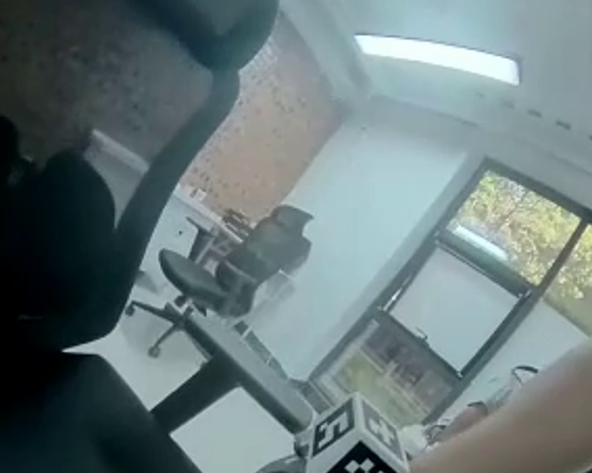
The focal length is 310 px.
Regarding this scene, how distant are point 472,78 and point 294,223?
195.6 cm

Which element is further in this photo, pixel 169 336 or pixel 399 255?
pixel 399 255

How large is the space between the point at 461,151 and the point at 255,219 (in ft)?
6.591

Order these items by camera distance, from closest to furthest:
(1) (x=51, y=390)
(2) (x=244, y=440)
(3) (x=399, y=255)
(1) (x=51, y=390), (2) (x=244, y=440), (3) (x=399, y=255)

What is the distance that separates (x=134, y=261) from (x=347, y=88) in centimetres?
331.2

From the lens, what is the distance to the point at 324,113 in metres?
3.352

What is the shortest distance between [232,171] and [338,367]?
2.022 metres

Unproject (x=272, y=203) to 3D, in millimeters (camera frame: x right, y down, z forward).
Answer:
(-245, -352, 3385)

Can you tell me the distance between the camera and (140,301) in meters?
1.967

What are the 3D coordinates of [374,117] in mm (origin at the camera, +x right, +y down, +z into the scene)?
(796, -1226, 3338)

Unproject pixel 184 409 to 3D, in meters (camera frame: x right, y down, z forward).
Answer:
(-0.174, 0.267, 0.421)

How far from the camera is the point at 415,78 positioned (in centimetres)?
290.8

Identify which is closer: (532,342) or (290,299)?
(532,342)

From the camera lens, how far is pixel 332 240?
114.65 inches

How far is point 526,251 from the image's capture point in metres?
2.336

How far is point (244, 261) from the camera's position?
2.029 m

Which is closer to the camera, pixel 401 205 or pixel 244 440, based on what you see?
pixel 244 440

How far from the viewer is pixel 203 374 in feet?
1.393

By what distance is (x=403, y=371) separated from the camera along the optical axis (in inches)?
94.61

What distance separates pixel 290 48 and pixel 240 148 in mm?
1001

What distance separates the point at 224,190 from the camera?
2.938 metres

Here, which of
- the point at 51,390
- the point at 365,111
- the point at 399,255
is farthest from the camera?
the point at 365,111

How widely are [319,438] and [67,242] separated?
0.396 metres
